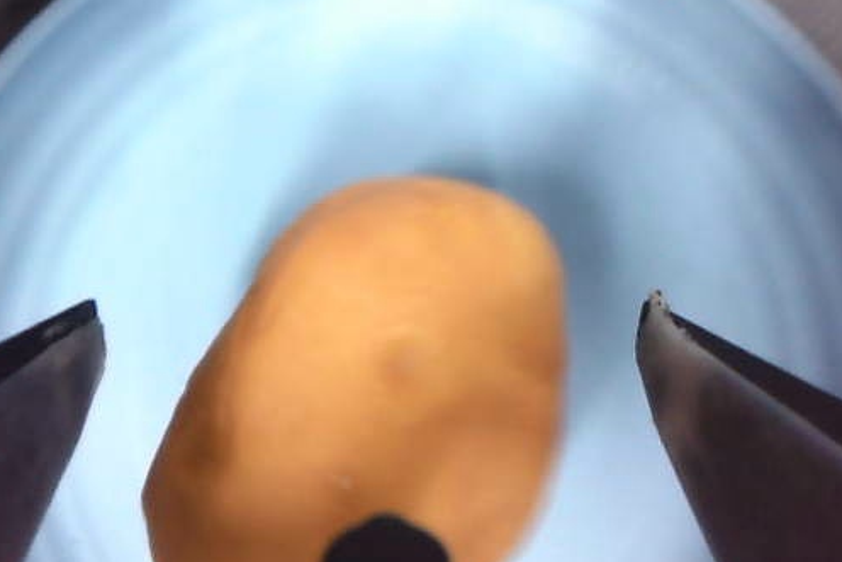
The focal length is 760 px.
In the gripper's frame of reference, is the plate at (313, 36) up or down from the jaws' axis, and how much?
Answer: Up: 3.8 cm
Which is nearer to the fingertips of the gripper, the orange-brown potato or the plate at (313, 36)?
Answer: The orange-brown potato
